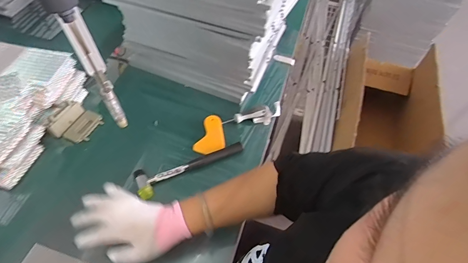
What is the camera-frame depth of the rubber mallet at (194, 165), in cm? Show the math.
Opposite edges: (133, 178), (243, 148)
Real size across the line of sight ~ 24.9 cm
Apparent size = sqrt((243 - 133)**2 + (178 - 148)**2) = 114 px
Focal length ~ 290 px
Distance = focal length * real size / apparent size = 290 * 24.9 / 114 = 63.3 cm
